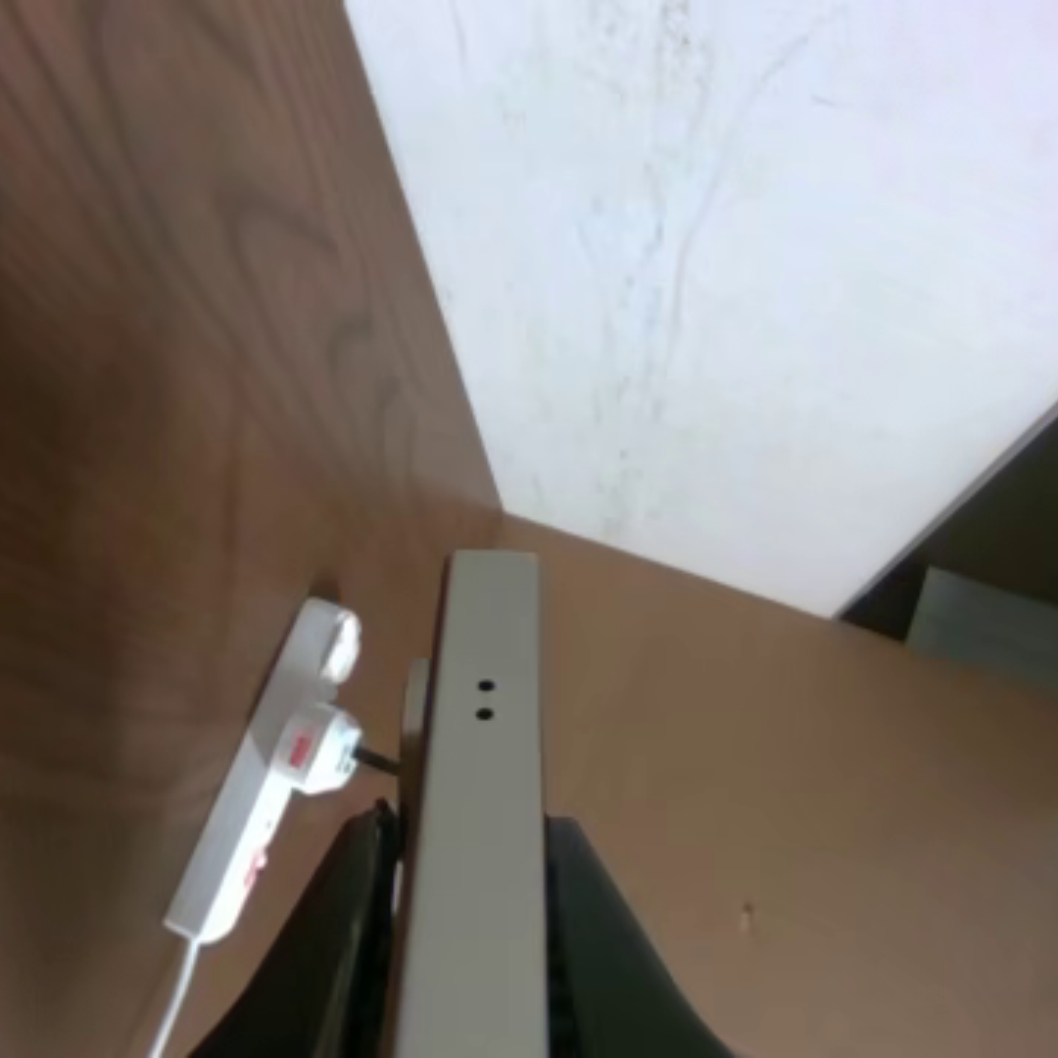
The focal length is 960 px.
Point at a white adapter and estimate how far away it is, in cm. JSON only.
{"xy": [292, 759], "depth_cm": 54.4}
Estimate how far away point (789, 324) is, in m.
0.510
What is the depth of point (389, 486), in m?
0.671
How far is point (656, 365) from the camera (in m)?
0.608
